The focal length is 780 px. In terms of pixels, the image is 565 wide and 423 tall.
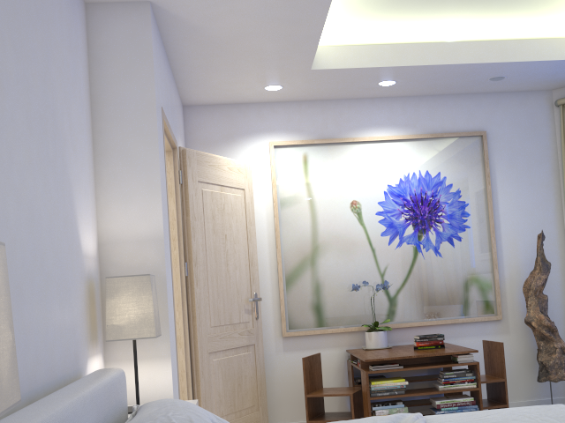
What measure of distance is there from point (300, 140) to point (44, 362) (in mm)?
3616

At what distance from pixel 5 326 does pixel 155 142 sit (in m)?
2.53

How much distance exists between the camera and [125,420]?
3.03 metres

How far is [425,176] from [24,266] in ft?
13.2

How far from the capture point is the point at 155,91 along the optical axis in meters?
3.82

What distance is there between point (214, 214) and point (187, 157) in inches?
17.5

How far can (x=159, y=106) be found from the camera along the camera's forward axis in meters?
3.95

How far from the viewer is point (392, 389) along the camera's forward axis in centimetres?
489

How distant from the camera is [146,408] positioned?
2.76 meters

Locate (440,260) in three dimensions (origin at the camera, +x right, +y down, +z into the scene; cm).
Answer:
(121, 37, 589)

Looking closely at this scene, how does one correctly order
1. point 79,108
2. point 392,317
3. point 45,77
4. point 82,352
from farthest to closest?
point 392,317
point 79,108
point 82,352
point 45,77

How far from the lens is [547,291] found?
5917mm

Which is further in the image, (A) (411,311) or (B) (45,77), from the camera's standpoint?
(A) (411,311)

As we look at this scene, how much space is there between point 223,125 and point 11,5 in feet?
11.3

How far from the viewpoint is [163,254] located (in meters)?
3.71

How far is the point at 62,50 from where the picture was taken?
3.20 meters

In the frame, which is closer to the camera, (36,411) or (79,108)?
(36,411)

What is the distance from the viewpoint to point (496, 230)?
5.94 m

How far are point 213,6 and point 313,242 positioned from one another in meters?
2.35

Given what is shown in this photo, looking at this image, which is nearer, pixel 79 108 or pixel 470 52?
pixel 79 108

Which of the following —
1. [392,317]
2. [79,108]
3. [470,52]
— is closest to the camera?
[79,108]

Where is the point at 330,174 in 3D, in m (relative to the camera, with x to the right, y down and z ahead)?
(0.37, -0.28, 5.92)

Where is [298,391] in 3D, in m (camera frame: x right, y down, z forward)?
(0.12, 1.34, 5.74)
